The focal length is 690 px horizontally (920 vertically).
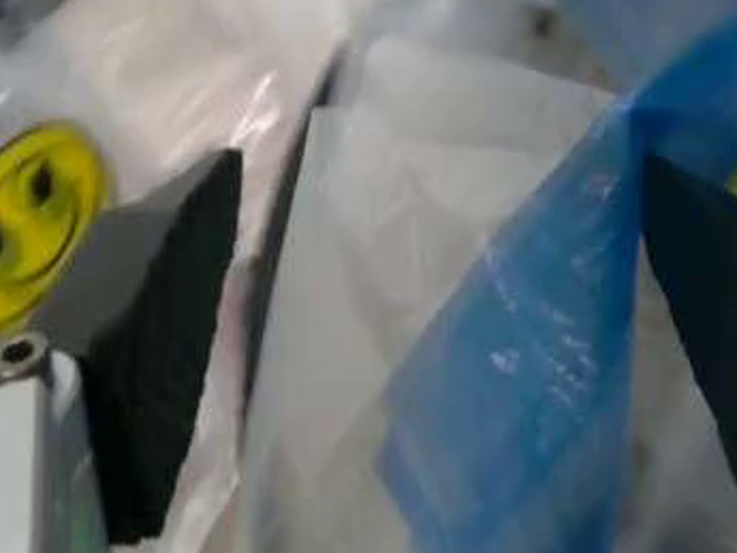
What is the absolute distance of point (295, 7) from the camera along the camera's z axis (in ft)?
1.799

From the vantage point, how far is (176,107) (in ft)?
1.388

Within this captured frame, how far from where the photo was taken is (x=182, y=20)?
0.398 m

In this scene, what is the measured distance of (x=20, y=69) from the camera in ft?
1.260

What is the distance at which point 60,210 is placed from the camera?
391 millimetres

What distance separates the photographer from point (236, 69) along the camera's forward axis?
16.55 inches

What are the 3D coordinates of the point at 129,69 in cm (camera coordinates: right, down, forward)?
(-14.1, -9.2, 40.7)

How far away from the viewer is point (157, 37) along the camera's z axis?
40.0cm

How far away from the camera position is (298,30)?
21.65 inches

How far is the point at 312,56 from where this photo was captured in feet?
1.828
